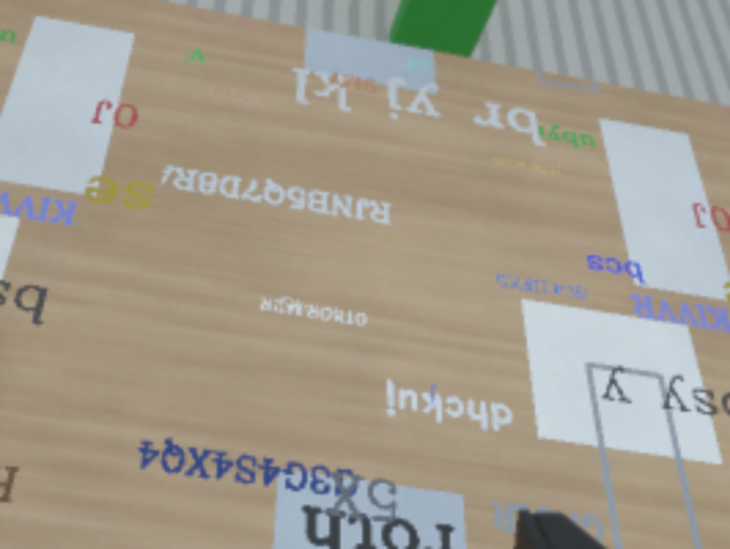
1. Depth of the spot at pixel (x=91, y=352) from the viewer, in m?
About 0.274 m.
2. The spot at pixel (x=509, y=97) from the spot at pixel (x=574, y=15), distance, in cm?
About 147.6 cm.
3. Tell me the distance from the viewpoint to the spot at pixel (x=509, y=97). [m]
About 0.385 m.
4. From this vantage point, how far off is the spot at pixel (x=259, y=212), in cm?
About 31.9 cm.
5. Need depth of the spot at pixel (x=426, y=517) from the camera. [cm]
About 27.4 cm.
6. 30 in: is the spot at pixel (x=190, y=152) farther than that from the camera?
No.
